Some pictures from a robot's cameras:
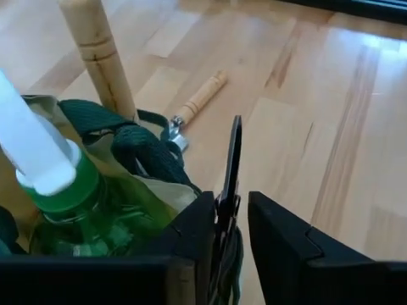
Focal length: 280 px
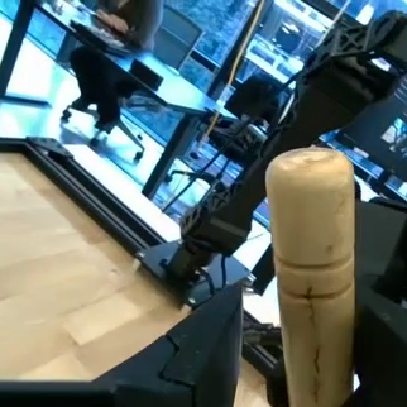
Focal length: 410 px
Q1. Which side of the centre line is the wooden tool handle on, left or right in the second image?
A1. right

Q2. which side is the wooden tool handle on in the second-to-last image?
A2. left

